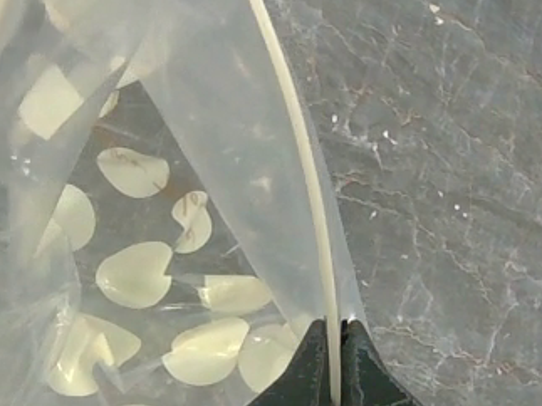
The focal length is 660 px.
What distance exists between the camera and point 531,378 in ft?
1.26

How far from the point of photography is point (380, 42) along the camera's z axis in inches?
13.78

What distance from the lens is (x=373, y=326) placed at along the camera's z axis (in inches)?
13.41

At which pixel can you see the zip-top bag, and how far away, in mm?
[128,252], 289 mm

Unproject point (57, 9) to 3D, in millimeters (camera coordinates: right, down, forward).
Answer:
(-84, -77, 278)

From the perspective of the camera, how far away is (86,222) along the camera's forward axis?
0.931 ft

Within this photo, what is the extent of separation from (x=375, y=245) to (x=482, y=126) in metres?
0.10

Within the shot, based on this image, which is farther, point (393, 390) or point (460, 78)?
point (460, 78)

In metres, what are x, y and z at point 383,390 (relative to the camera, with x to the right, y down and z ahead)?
(0.017, 0.029, 0.098)

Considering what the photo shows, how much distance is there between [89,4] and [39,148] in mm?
62

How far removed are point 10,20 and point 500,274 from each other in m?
0.28

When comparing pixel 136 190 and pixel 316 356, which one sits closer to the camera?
pixel 316 356

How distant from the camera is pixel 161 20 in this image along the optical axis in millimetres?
285

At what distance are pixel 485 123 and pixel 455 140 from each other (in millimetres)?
25

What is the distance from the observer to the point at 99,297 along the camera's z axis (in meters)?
0.28

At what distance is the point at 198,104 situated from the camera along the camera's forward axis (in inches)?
11.30

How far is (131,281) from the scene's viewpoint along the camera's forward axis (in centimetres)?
28.9

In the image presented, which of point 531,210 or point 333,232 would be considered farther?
point 531,210
